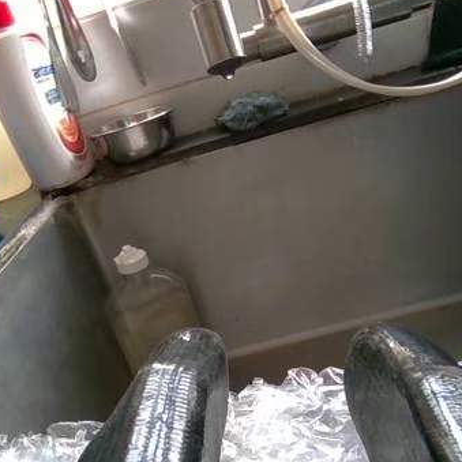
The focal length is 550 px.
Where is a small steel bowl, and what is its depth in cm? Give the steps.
Pixel: (135, 136)
Endpoints: (106, 146), (172, 124)
Size in the image = √((172 − 106)² + (146 − 124)²) = 70 px
True size ≈ 6.6 cm
Depth = focal length × true size ÷ size in the image = 550 × 6.6 ÷ 70 = 51.9 cm
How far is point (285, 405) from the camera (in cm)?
12.0
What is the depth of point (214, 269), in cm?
55.4
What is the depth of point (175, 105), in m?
0.53
